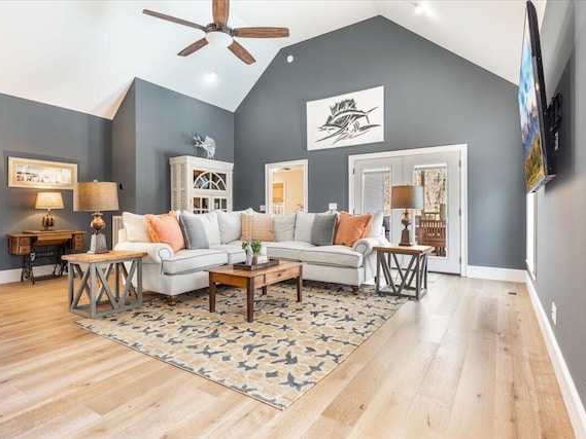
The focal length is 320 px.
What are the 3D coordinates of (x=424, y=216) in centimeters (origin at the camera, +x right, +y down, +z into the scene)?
(215, -5, 530)

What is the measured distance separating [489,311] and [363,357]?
6.00 ft

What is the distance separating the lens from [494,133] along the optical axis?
477 centimetres

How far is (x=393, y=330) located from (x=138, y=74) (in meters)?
5.62

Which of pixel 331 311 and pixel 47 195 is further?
pixel 47 195

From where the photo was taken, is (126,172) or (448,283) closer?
(448,283)

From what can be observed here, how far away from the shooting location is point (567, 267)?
1.76 m

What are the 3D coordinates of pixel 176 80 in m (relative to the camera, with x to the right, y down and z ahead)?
(-2.17, -2.59, 6.02)

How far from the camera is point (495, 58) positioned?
4.21 metres

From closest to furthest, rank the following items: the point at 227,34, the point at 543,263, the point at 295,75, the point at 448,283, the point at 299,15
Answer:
the point at 543,263 < the point at 227,34 < the point at 448,283 < the point at 299,15 < the point at 295,75

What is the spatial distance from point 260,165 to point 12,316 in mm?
4987

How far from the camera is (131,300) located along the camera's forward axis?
3703 millimetres

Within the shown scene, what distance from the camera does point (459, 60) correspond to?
4.98 m

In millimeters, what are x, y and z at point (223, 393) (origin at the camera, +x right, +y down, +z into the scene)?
(-392, 987, 1836)

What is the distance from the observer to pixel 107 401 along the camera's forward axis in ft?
5.76

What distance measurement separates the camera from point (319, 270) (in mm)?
4162

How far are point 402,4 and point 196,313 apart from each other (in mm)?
4882

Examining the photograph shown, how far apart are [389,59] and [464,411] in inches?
217

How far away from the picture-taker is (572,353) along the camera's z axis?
1665 millimetres

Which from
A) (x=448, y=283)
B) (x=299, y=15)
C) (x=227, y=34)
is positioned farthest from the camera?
(x=299, y=15)

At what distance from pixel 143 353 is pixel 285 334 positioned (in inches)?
42.4

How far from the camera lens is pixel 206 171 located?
250 inches

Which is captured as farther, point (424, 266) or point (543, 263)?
point (424, 266)
